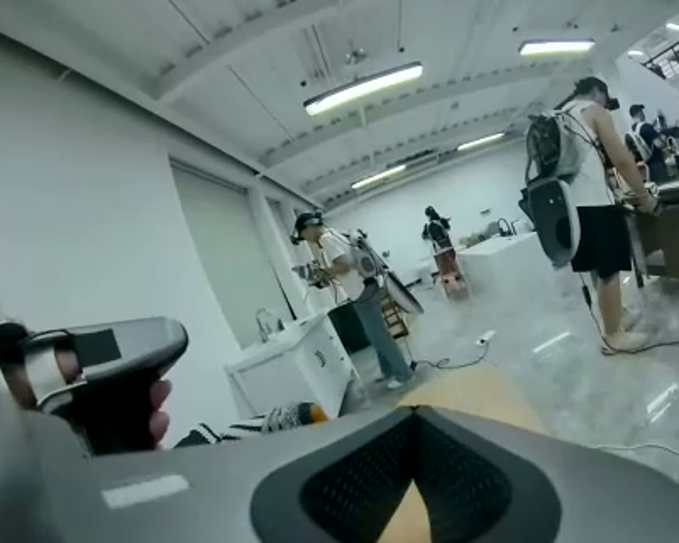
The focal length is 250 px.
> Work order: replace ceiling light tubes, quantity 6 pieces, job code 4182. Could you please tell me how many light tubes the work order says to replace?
The work order says to replace 6 pieces.
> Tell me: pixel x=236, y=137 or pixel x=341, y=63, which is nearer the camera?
pixel x=341, y=63
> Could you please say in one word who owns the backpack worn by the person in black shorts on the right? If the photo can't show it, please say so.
Unknown
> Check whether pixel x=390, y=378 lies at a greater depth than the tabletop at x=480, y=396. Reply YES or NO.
YES
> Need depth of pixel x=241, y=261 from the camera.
around 2.71 m
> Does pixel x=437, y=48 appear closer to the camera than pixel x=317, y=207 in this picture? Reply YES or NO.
YES
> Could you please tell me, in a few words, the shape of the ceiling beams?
Long and curved, like arches
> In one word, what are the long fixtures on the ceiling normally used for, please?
Lighting
